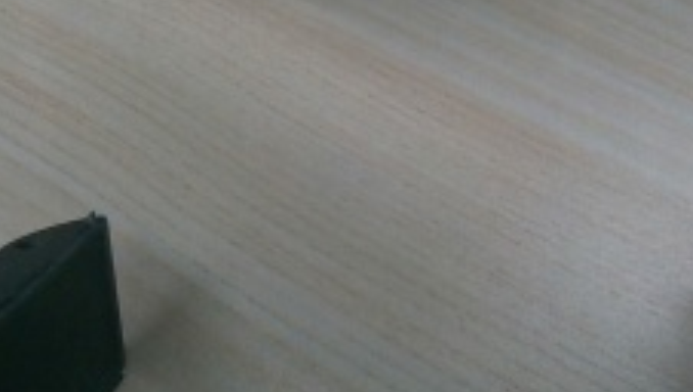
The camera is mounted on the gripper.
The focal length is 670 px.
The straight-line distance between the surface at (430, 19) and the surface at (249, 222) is 0.052 m.
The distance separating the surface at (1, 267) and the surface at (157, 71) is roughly 0.061 m.
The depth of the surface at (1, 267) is 0.070 m.
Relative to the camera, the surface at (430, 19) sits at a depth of 0.125 m.
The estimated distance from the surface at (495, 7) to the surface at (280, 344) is 0.074 m.
